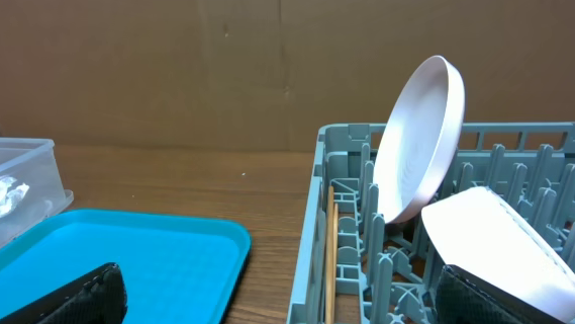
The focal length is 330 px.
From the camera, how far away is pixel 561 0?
0.46 m

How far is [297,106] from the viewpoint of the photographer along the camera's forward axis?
0.60 metres

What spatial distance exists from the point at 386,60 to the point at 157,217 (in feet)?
1.40

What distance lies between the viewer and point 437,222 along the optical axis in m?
0.25

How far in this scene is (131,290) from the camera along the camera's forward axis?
335 millimetres

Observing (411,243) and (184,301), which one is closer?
(184,301)

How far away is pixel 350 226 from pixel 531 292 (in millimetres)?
204

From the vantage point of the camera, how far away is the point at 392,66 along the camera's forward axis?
54.1cm

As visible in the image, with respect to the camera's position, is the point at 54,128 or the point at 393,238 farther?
the point at 54,128

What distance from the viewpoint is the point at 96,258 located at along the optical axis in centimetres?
38.0

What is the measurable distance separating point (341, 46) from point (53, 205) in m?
0.51

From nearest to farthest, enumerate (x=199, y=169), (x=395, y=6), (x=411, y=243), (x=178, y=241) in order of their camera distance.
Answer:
(x=411, y=243) < (x=178, y=241) < (x=395, y=6) < (x=199, y=169)

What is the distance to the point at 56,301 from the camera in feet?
0.22

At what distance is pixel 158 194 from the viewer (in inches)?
20.39

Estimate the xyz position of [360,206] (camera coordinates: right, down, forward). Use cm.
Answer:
(9.8, 5.9, 44.6)

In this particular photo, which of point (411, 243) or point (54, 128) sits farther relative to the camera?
point (54, 128)

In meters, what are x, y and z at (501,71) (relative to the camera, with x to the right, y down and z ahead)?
(0.334, -0.141, 0.516)

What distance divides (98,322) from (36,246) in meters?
0.43

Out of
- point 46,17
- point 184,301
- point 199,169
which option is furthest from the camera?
point 46,17

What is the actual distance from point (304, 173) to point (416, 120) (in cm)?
21.7

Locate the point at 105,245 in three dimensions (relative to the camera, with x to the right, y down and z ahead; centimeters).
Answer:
(-22.9, 10.5, 40.3)

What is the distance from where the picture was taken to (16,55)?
690 mm
